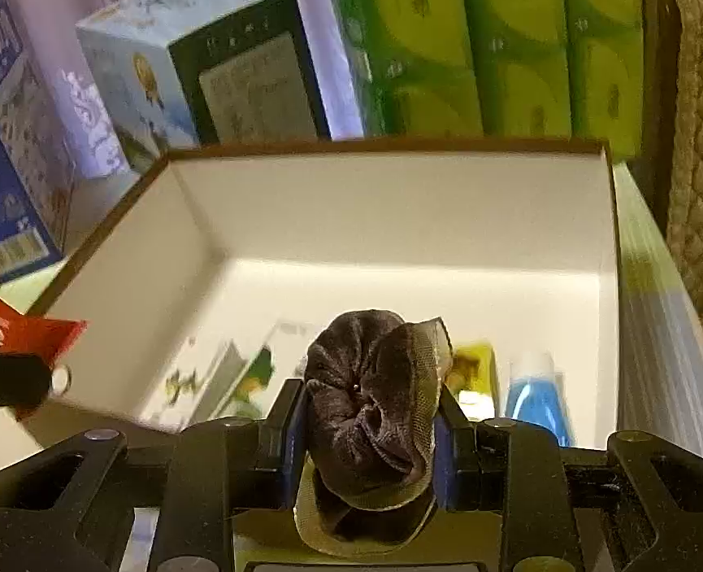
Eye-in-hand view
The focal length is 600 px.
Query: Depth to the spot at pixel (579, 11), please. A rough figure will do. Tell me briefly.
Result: Depth: 42 cm.
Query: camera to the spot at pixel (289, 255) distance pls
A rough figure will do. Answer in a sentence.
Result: It's 51 cm away.
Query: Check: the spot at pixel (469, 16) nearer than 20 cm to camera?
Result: no
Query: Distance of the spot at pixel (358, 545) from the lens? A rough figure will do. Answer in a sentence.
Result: The depth is 13 cm.
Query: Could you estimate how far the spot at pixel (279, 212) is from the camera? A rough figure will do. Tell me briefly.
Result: 48 cm.
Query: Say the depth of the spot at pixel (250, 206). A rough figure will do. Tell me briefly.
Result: About 48 cm from the camera.
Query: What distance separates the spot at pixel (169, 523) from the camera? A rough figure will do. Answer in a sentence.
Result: That's 7 cm.
